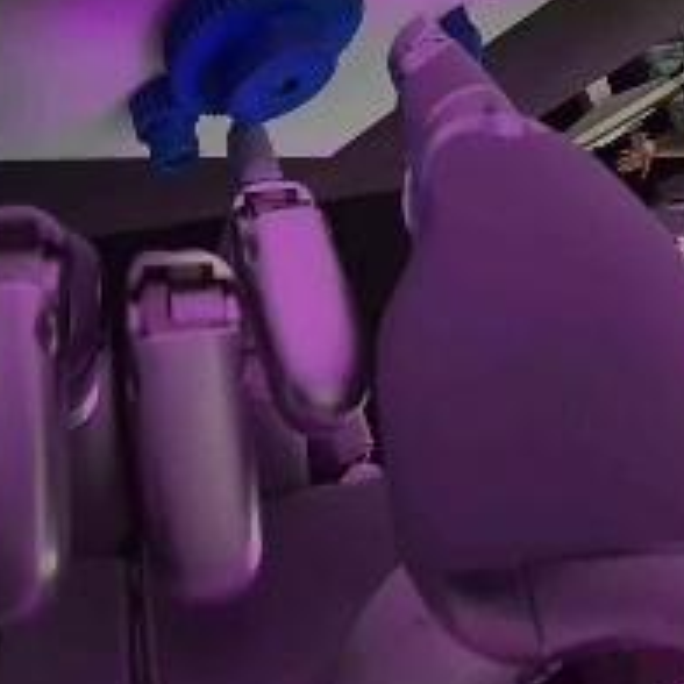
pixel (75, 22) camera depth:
10 centimetres
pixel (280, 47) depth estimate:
11 centimetres
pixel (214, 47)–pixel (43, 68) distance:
5 centimetres
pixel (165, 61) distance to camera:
12 centimetres
